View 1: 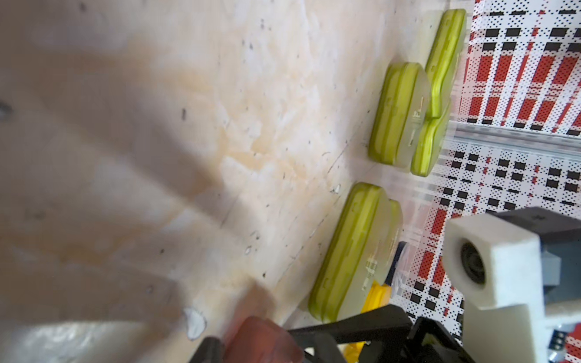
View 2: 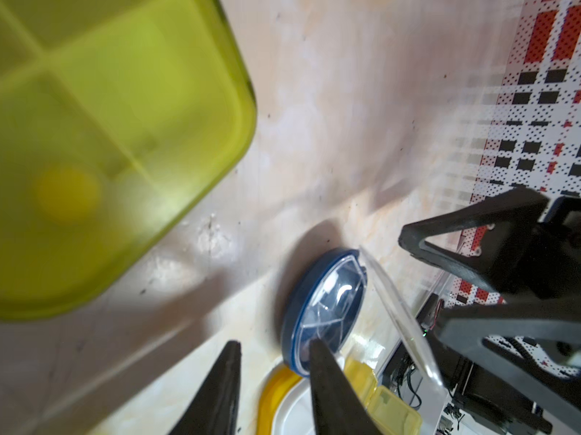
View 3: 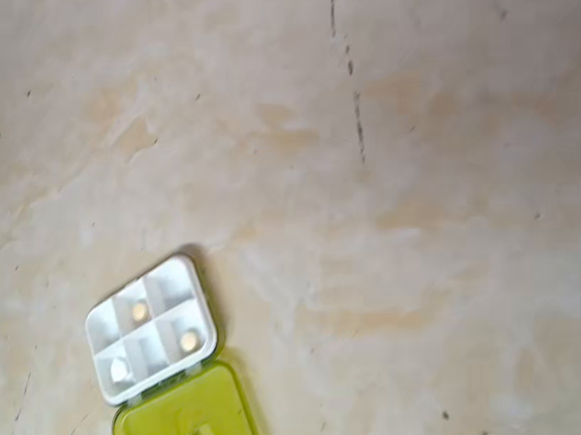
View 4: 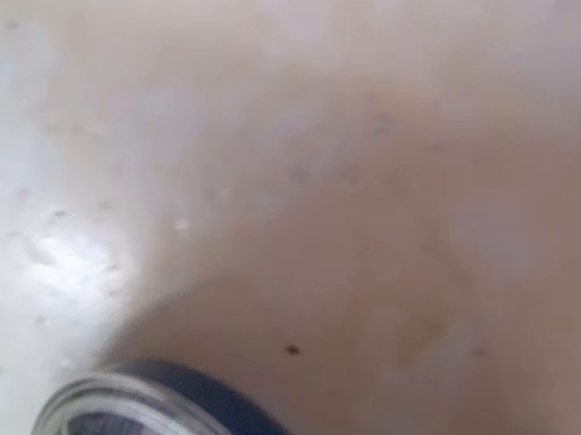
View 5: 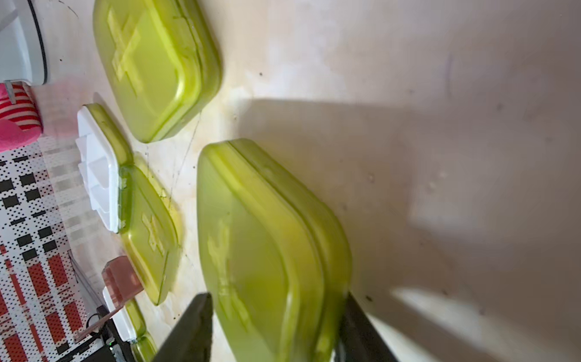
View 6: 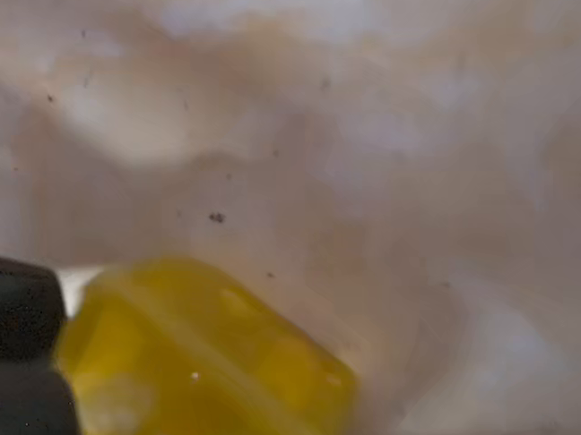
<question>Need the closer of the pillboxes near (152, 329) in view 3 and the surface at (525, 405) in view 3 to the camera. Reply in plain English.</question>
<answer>The surface at (525, 405) in view 3 is nearer.</answer>
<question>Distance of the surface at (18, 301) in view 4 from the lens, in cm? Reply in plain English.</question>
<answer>9.9 cm or so.</answer>
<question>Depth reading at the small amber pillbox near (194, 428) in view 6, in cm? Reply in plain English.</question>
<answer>Roughly 8.6 cm from the viewpoint.</answer>
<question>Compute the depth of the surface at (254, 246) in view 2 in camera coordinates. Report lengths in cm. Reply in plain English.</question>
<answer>That's 10.5 cm.</answer>
